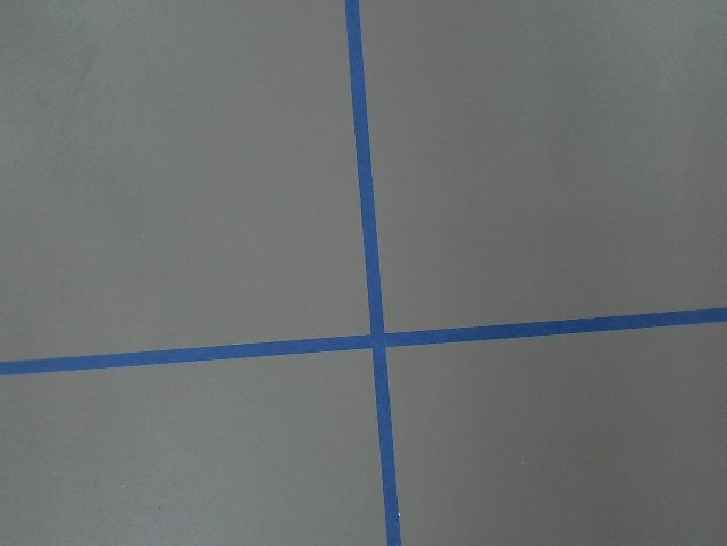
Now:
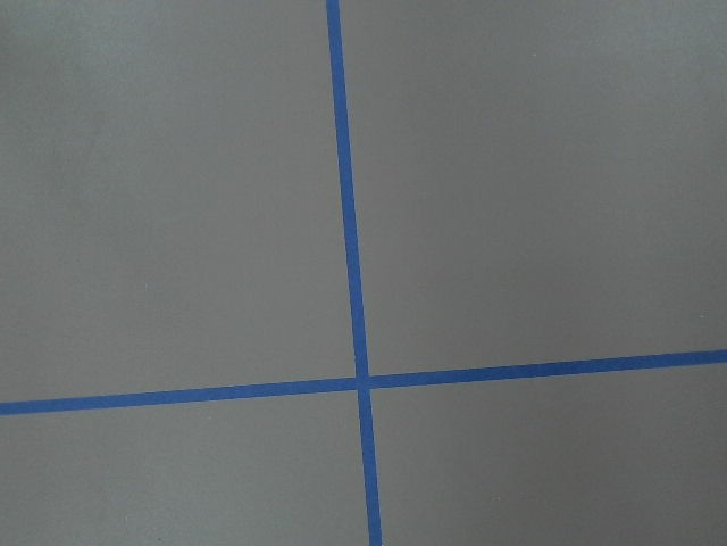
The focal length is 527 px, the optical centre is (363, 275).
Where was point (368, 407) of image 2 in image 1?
[384, 367]
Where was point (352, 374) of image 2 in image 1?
[367, 332]
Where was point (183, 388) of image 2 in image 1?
[184, 346]
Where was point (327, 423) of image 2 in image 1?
[340, 384]
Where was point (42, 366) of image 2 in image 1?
[30, 324]
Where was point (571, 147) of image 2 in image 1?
[604, 87]
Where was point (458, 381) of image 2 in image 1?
[480, 339]
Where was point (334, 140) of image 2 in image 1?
[348, 78]
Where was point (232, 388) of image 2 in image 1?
[237, 346]
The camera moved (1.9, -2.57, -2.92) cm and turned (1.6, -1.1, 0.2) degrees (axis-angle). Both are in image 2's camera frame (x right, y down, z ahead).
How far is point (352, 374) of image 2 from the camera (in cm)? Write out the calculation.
Match in image 1: (367, 332)
Lens distortion: small
Corrected for the turn = (367, 332) rotated by (-1.6, 1.1, -0.2) degrees = (377, 347)
Shift in y = 347 - 374 = -27 px
Pixels from centre = 347 - 275 = 72 px
Depth = (focal length * move down - pixels from centre * move ahead) / shift = (527 * (-2.57) - 72 * (-2.92)) / (-27) = (-1354.39 - (-210.24)) / (-27) = -1144.15 / (-27) = 42.4 cm
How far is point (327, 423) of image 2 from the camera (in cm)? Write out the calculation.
Match in image 1: (340, 384)
Lens distortion: small
Corrected for the turn = (340, 384) rotated by (-1.6, 1.1, -0.2) degrees = (350, 399)
Shift in y = 399 - 423 = -24 px
Pixels from centre = 399 - 275 = 124 px
Depth = (focal length * move down - pixels from centre * move ahead) / shift = (527 * (-2.57) - 124 * (-2.92)) / (-24) = (-1354.39 - (-362.08)) / (-24) = -992.31 / (-24) = 41.3 cm
